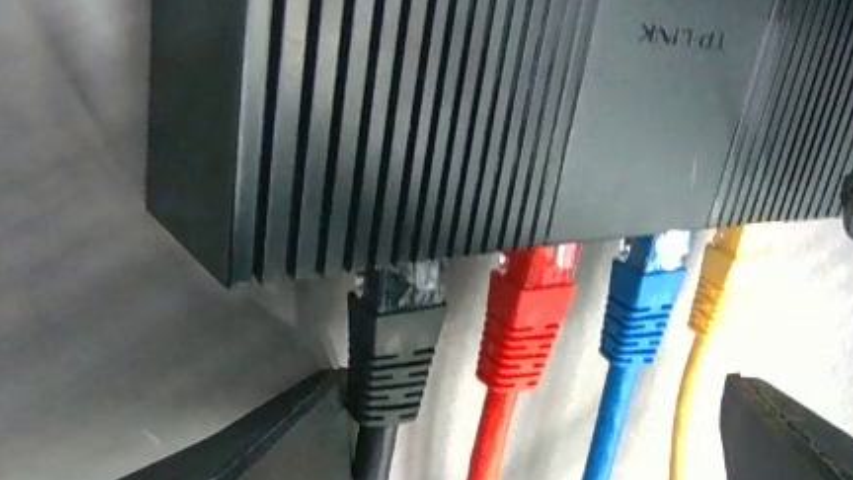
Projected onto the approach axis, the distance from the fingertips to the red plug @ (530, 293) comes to 0.9 cm.
